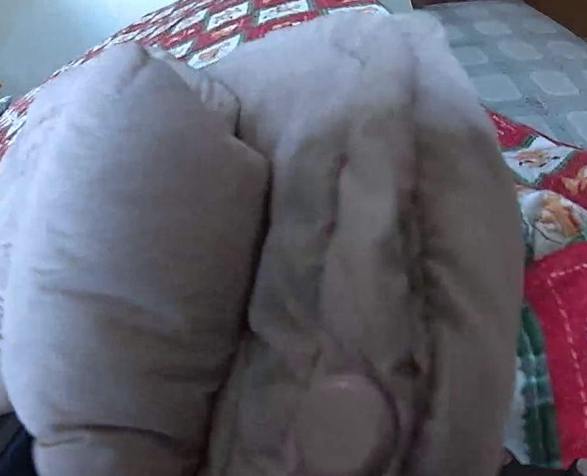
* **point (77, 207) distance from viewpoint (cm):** 6
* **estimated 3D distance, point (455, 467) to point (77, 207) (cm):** 9
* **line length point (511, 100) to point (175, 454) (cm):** 133
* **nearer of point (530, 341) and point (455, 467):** point (455, 467)
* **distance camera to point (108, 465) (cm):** 5
